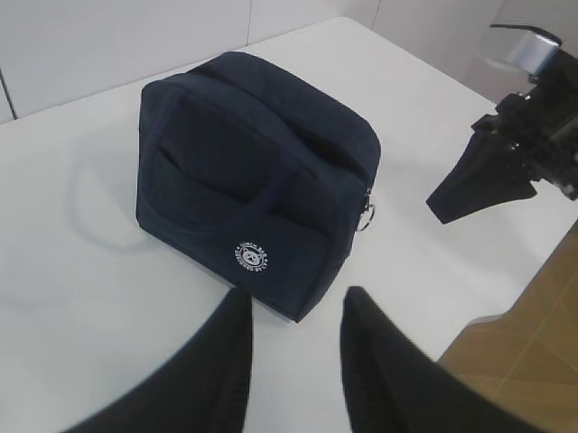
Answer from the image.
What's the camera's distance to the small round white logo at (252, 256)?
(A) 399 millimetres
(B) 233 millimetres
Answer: (A)
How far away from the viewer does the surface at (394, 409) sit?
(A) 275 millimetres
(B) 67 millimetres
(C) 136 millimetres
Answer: (B)
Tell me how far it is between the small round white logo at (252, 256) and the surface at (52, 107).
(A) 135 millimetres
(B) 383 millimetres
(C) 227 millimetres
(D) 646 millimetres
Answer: (B)
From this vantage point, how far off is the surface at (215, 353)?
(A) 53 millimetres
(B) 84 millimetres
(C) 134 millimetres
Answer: (B)
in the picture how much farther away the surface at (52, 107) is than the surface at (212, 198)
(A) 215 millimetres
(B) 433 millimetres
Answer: (A)
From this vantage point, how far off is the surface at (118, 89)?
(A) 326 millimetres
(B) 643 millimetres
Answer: (B)
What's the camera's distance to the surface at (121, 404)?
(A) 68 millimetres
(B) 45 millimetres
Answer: (A)
